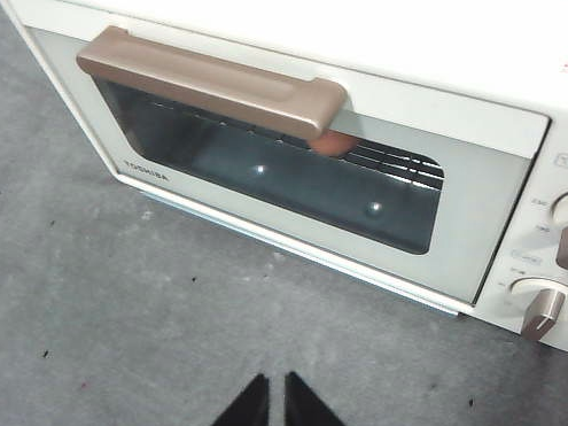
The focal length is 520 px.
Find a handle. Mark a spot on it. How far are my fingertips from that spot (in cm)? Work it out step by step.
Where the fingertips would meet: pixel (278, 389), depth: about 12.3 cm
Handle: pixel (214, 85), depth: about 23.2 cm
Forward = object depth - fingertip depth = 23.2 - 12.3 = 10.9 cm
Right of the fingertips: about -2.8 cm
Down from the fingertips: about -11.0 cm
Straight-line distance = sqrt(forward^2 + right^2 + down^2) = sqrt(10.9^2 + (-2.8)^2 + (-11.0)^2) = 15.7 cm
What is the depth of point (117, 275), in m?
0.416
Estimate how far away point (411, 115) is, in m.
0.217
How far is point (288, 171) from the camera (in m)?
0.411
